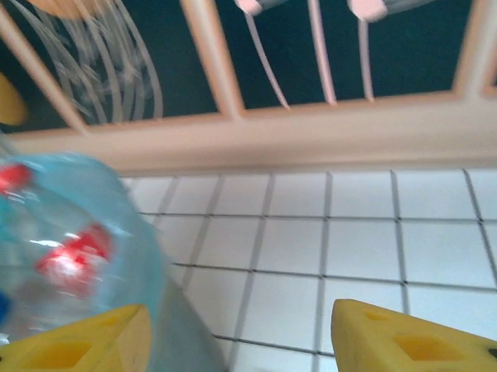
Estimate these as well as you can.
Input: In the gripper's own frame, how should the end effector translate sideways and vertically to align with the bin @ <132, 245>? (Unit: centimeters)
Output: 6.4 left and 4.4 down
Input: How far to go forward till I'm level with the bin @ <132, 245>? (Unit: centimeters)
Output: 10.0
